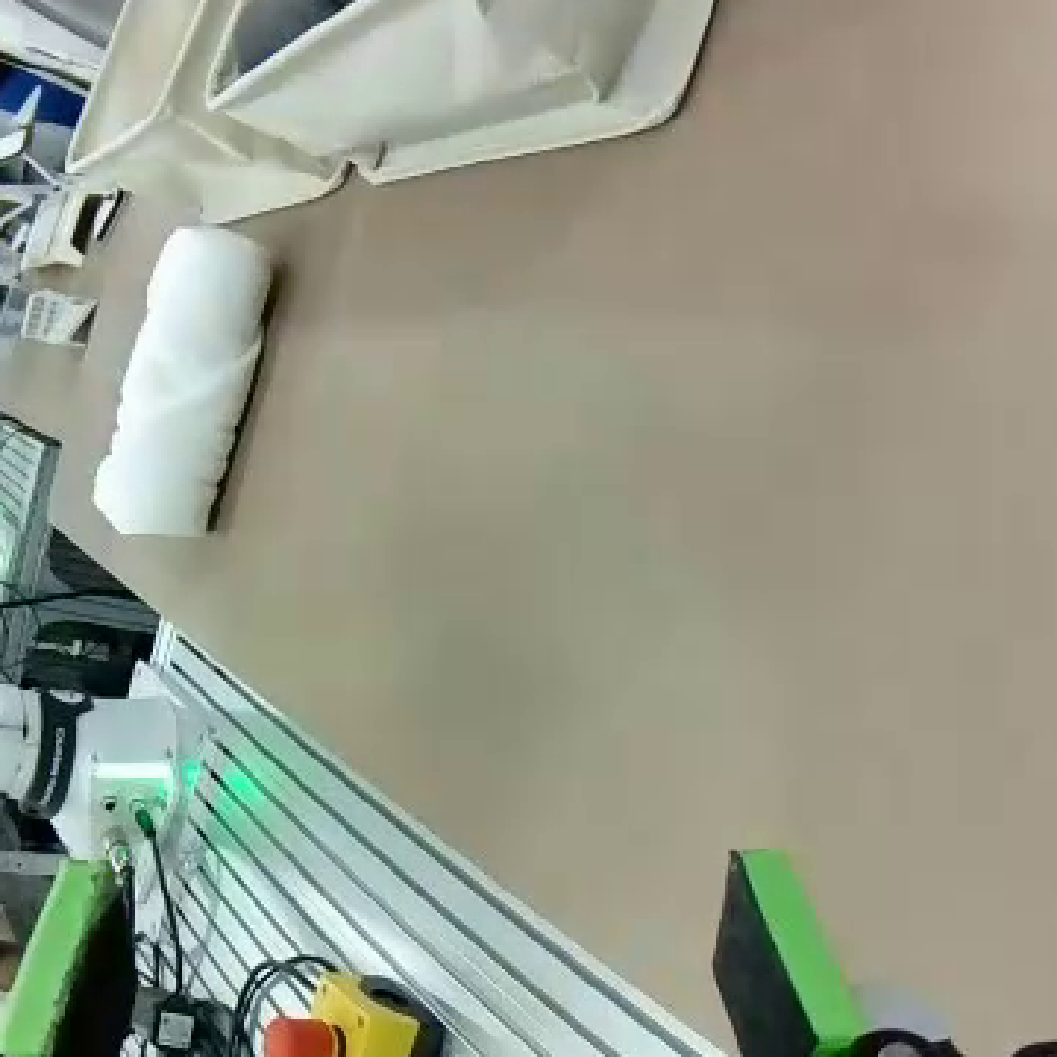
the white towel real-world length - 21 centimeters
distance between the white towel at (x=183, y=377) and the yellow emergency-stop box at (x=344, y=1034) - 44 centimeters
